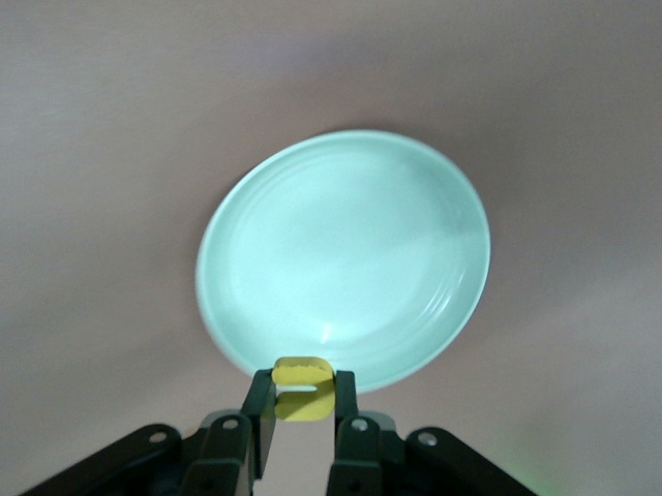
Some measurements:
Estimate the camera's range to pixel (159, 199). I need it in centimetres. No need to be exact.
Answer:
25 cm
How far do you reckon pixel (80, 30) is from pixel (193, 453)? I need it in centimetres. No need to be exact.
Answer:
22 cm
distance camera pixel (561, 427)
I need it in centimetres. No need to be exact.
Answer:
42 cm
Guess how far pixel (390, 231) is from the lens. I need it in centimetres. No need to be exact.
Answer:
28 cm
